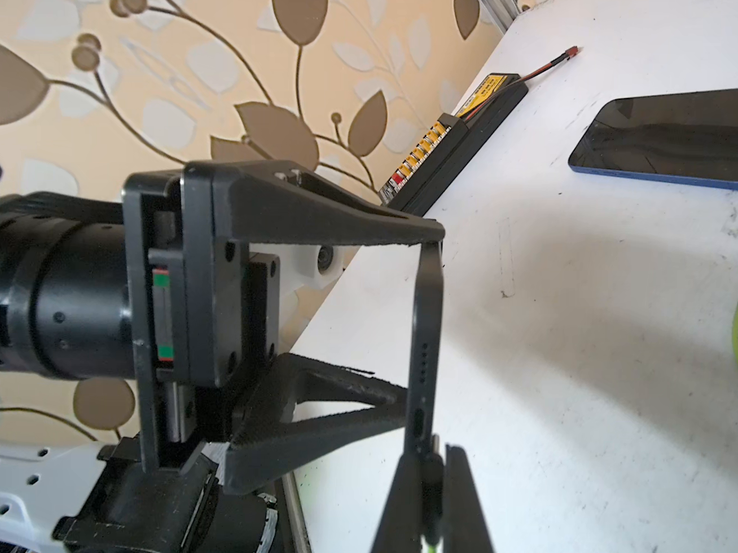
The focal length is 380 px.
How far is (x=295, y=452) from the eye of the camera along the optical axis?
0.162 metres

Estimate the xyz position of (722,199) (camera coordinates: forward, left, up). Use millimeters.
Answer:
(201, -215, 43)

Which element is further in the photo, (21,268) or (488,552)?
(21,268)

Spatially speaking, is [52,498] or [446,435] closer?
[446,435]

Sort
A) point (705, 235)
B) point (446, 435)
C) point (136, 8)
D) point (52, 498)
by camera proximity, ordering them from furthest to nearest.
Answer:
point (136, 8) > point (52, 498) > point (446, 435) > point (705, 235)

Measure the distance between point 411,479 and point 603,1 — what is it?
0.578 metres

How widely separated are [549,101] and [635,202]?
0.701 ft

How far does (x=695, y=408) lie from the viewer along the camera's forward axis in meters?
0.165

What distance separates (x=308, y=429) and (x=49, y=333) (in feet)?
0.322

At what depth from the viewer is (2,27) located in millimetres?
492

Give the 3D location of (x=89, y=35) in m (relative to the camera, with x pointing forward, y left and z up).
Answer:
(0.517, 0.344, 0.283)

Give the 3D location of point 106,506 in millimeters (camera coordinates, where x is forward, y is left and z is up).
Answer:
(323, 192, -159)

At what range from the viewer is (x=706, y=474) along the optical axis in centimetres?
15.2

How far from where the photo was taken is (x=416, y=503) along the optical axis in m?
0.077

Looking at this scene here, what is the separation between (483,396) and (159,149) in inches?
21.28

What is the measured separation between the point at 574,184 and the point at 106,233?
322 millimetres

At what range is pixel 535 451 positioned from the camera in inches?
8.64

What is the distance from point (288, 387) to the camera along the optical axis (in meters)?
0.190

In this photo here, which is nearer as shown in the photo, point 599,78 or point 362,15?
point 599,78

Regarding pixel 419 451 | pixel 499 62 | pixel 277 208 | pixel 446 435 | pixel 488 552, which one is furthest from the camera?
pixel 499 62

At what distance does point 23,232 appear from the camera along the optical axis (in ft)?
0.534

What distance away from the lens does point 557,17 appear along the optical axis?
1.662 ft

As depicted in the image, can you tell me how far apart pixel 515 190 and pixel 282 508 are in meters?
0.371
